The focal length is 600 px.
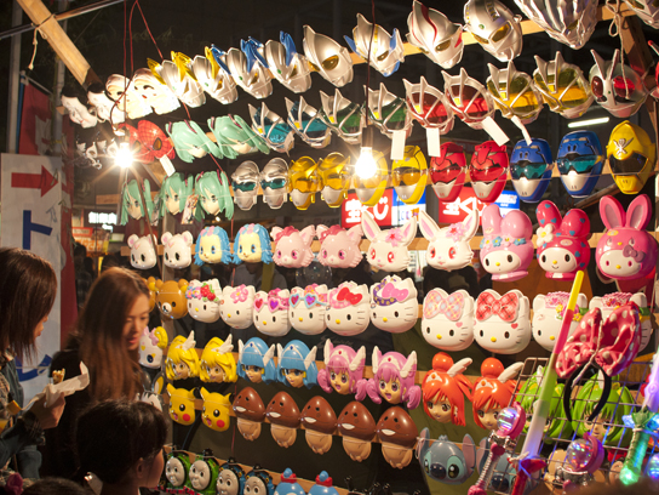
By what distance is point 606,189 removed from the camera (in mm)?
2192

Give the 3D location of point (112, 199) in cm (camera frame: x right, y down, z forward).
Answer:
(-133, -29, 367)

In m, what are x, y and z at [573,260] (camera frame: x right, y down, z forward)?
(0.88, 0.05, 2.17)

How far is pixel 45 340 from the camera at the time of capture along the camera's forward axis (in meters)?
3.71

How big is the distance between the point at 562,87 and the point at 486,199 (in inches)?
20.2

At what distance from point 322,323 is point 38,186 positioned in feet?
7.23

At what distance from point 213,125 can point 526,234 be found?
1.67 m

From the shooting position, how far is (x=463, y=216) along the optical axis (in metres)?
2.61

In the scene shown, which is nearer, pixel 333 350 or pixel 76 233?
pixel 333 350

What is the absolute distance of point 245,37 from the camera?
4336mm

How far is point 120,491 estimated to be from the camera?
1417 mm

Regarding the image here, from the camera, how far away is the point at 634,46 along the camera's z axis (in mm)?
2135

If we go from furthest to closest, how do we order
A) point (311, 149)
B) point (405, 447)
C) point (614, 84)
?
1. point (311, 149)
2. point (405, 447)
3. point (614, 84)

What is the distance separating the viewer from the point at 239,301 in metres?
3.01

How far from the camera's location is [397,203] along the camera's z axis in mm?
2644

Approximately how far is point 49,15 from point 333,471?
3.05 m

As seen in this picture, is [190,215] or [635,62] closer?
[635,62]

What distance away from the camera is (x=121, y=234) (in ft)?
11.8

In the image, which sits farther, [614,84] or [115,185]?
[115,185]

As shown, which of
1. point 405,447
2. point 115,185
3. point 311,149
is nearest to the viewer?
point 405,447

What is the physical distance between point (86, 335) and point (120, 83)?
5.97ft

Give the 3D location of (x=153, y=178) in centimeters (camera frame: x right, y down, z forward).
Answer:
(-102, -40, 348)

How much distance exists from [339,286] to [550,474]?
1141 mm
